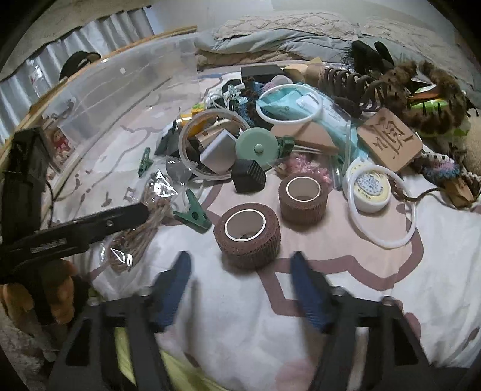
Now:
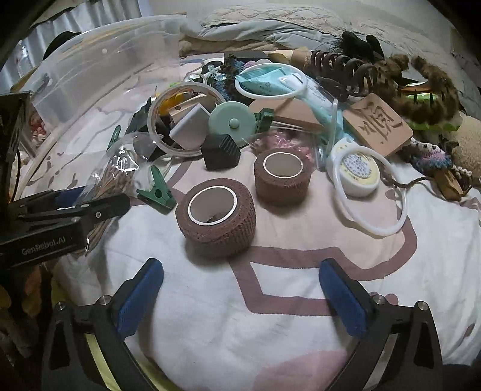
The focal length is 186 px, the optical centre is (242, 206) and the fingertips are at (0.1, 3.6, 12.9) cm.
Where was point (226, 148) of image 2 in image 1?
[253, 174]
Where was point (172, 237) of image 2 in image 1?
[209, 252]
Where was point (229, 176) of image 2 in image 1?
[258, 199]
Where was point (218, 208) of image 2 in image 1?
[250, 227]
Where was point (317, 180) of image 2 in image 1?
[334, 200]
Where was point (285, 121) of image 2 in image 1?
[304, 145]
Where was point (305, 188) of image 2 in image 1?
[323, 208]
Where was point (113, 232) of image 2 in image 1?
[156, 250]
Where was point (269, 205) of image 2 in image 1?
[292, 224]
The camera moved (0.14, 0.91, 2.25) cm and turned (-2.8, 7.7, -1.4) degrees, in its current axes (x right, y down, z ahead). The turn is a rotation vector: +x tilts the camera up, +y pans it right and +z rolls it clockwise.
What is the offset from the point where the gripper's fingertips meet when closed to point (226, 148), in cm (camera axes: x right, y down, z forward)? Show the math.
In image 1: (253, 174)
Lens distortion: too large to triangulate
Estimated depth ≈ 15.4 cm
Right of the camera ≈ -1.4 cm
Down from the camera ≈ -5.0 cm
From the fingertips = (right, down, depth) - fingertips = (-1.4, -5.0, 15.4) - (0.1, 3.6, 12.9) = (-1.5, -8.6, 2.5) cm
Between the fingers? no
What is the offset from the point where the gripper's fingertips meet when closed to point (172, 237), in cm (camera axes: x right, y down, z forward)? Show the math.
In image 1: (209, 252)
Lens distortion: too large to triangulate
Estimated depth ≈ 12.3 cm
Right of the camera ≈ -4.9 cm
Down from the camera ≈ 2.1 cm
From the fingertips = (right, down, depth) - fingertips = (-4.9, 2.1, 12.3) - (0.1, 3.6, 12.9) = (-5.0, -1.5, -0.6) cm
Between the fingers? no
